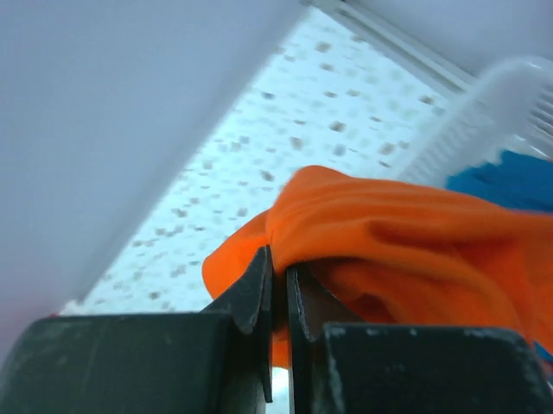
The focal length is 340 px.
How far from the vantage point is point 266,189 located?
57.9 cm

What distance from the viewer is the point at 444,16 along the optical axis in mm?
400

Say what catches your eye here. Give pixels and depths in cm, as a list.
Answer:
- orange t-shirt (407, 238): 12.2 cm

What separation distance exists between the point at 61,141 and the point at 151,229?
0.816ft

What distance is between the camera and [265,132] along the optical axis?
23.56 inches

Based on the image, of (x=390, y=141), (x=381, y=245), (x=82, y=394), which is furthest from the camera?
(x=390, y=141)

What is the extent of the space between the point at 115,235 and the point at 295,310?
77.7cm

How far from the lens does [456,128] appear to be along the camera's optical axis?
0.357m

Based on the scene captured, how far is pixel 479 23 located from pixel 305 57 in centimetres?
28.3

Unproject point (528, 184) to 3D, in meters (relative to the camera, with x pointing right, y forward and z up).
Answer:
(0.253, 0.348, 0.029)

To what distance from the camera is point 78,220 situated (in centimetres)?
66.8

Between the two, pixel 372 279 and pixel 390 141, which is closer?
pixel 372 279

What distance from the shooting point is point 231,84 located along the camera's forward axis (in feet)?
2.087

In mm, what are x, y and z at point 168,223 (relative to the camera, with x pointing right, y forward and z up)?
(-236, 696, -23)

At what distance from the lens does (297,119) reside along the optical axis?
56.7 centimetres

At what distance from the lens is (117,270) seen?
0.762 metres

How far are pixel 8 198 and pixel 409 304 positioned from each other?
0.665m

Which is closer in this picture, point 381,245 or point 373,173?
point 381,245
